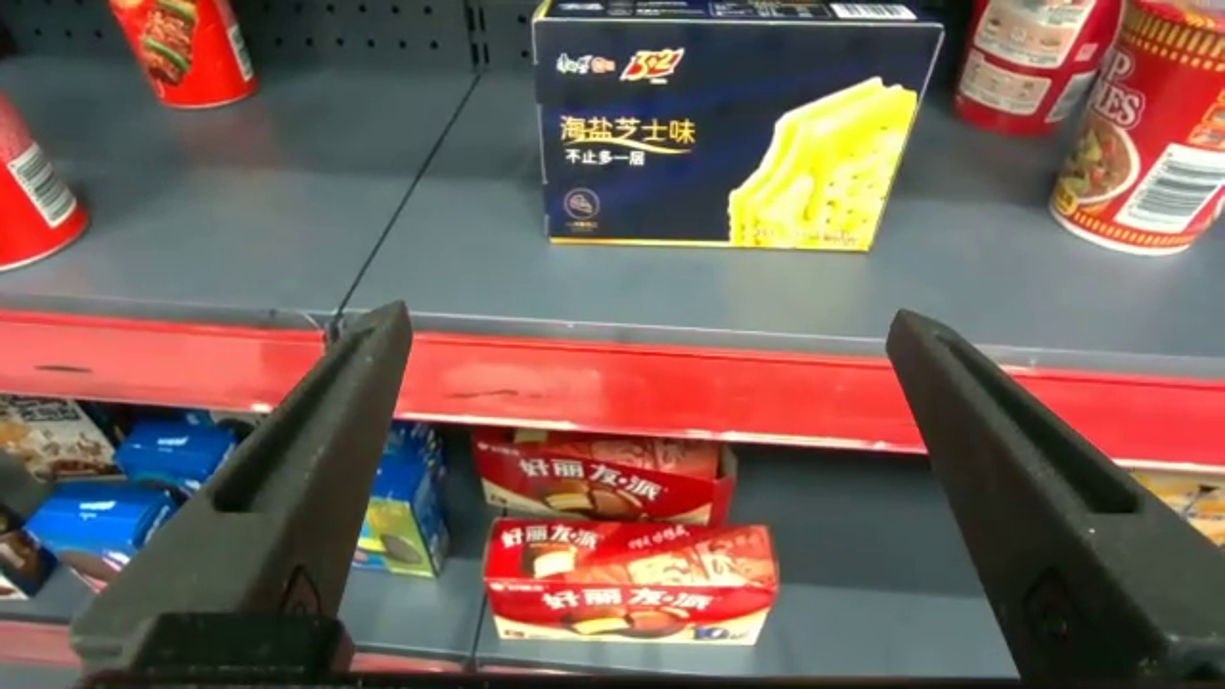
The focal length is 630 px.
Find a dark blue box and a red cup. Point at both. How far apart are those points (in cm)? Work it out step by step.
Dark blue box: at (737, 125), depth ≈ 28.1 cm
Red cup: at (1149, 125), depth ≈ 28.5 cm
Gap in the image plane ≈ 18.9 cm
Depth gap = 28.5 - 28.1 = 0.4 cm
Straight-line distance = √(gap in the image plane² + depth gap²) = √(18.9² + 0.4²) = 18.9 cm
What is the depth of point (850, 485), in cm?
68.0
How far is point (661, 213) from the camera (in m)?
0.311
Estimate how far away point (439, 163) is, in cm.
37.8
